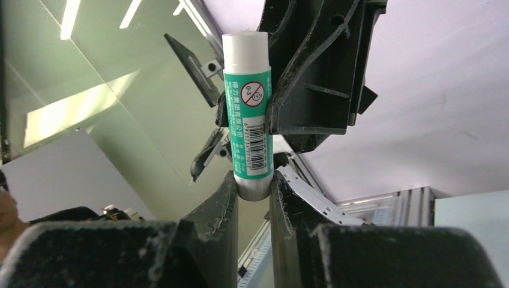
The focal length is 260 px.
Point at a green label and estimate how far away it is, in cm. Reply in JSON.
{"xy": [248, 87], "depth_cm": 10.4}
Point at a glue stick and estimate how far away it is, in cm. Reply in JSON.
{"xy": [246, 71], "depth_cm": 10.2}
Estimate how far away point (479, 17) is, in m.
0.445
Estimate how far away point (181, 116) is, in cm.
124.4
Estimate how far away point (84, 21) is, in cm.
125.4
